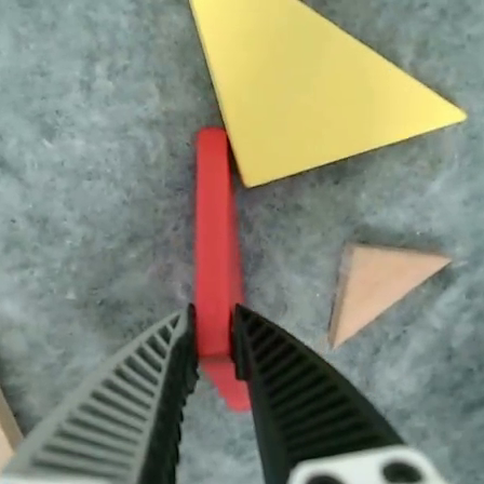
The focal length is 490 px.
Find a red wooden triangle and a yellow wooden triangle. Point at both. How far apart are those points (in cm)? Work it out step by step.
Red wooden triangle: at (216, 249), depth: about 12.0 cm
Yellow wooden triangle: at (307, 82), depth: about 12.4 cm
Gap in the image plane: about 4.8 cm
Depth gap = 12.4 - 12.0 = 0.4 cm
Distance = sqrt(gap in the image plane^2 + depth gap^2) = sqrt(4.8^2 + 0.4^2) = 4.8 cm
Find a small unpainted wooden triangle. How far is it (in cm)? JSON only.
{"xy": [377, 282], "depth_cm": 14.8}
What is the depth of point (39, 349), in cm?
14.4
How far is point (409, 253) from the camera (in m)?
0.146
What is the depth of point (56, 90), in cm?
12.4
